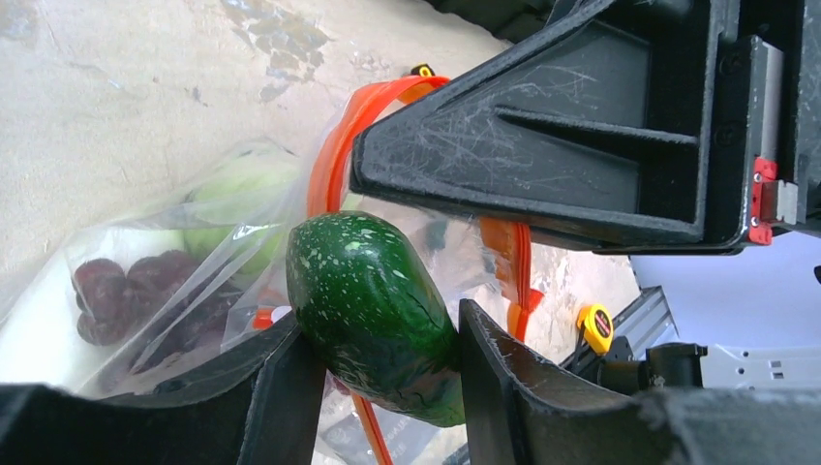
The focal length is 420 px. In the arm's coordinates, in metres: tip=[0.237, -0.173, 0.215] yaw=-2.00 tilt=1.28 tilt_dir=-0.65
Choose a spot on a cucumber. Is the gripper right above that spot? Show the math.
Cucumber: at (373, 310)
Going straight down, the gripper lands at: (233, 348)
Gap right in the picture: about -0.030 m, ignoring height (the point only appears right of the landing spot because of the viewpoint)
Gap up in the picture: about -0.011 m, ignoring height (the point only appears above the landing spot because of the viewpoint)
Picture right, in the arm's axes = (cos(yaw), sin(yaw)) = (cos(-2.00), sin(-2.00)) = (-0.416, -0.909)
Picture up, in the arm's axes = (-sin(yaw), cos(yaw)) = (0.909, -0.416)
Move = gap right * picture right + gap up * picture up = -0.030 * (-0.416, -0.909) + (-0.011) * (0.909, -0.416) = (0.002, 0.032) m
Goal = tip + move = (0.237, -0.173) + (0.002, 0.032) = (0.239, -0.141) m
Distance to move = sqrt(0.002^2 + 0.032^2) = 0.032 m
Lined up (within 0.02 m)? 0.032 >= 0.02, so no
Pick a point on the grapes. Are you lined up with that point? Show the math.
Grapes: at (126, 291)
Going straight down, the gripper lands at: (233, 348)
Gap right in the picture: about -0.074 m
Gap up in the picture: about 0.031 m
Picture right, in the arm's axes = (cos(yaw), sin(yaw)) = (cos(-2.00), sin(-2.00)) = (-0.416, -0.909)
Picture up, in the arm's axes = (-sin(yaw), cos(yaw)) = (0.909, -0.416)
Move = gap right * picture right + gap up * picture up = -0.074 * (-0.416, -0.909) + 0.031 * (0.909, -0.416) = (0.059, 0.054) m
Goal = tip + move = (0.237, -0.173) + (0.059, 0.054) = (0.296, -0.119) m
Distance to move = sqrt(0.059^2 + 0.054^2) = 0.080 m
Lined up (within 0.02 m)? 0.080 >= 0.02, so no
